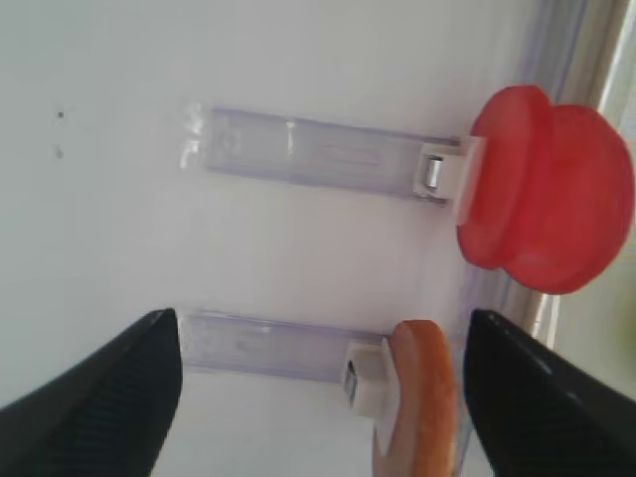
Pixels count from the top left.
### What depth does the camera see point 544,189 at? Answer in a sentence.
The depth of point 544,189 is 18 centimeters.

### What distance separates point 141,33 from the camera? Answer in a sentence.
Point 141,33 appears at a camera distance of 24 centimeters.

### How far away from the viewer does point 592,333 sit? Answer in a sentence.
From where the picture was taken, point 592,333 is about 28 centimeters away.

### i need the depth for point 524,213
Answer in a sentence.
Point 524,213 sits 18 centimeters from the camera.

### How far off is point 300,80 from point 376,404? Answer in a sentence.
The 3D distance between point 376,404 and point 300,80 comes to 17 centimeters.

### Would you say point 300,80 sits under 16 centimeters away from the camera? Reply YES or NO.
NO

